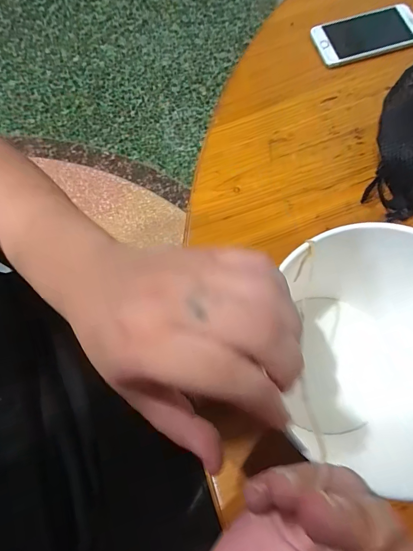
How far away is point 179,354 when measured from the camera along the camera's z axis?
0.470 ft

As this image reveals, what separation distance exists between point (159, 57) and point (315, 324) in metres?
1.51

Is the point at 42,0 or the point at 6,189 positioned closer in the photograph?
the point at 6,189

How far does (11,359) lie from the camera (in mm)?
243

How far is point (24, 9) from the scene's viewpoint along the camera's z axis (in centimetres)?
155.6

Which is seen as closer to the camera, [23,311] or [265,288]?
[265,288]

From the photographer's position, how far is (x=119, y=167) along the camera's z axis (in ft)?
4.27

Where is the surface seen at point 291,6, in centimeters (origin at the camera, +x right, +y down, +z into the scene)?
(11.3, -34.8, 46.5)

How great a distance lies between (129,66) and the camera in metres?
1.44

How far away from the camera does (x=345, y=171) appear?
0.39m

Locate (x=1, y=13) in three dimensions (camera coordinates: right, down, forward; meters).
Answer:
(-0.887, -1.124, 1.561)

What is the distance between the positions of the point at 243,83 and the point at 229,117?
5.5cm

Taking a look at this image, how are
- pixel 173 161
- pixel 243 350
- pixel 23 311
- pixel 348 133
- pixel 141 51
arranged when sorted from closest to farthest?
pixel 243 350 → pixel 23 311 → pixel 348 133 → pixel 173 161 → pixel 141 51

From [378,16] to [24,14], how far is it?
5.541 ft

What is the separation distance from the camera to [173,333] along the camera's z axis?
146mm

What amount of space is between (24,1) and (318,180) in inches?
72.45

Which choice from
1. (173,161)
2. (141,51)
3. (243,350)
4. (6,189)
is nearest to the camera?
(243,350)

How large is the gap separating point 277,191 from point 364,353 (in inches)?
7.73

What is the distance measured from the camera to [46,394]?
0.25m

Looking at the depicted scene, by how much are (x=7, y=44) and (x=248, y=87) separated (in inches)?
62.90

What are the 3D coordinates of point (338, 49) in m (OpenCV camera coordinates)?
(0.164, -0.275, 0.432)

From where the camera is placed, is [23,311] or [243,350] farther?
[23,311]

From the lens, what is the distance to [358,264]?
0.25 metres
